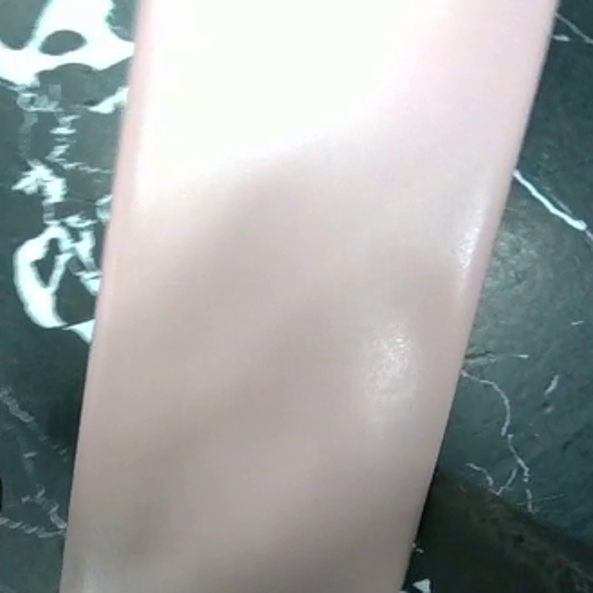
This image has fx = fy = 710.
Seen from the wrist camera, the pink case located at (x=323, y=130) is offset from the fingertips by 2 centimeters to the right.
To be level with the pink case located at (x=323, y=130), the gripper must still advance 3 centimeters.
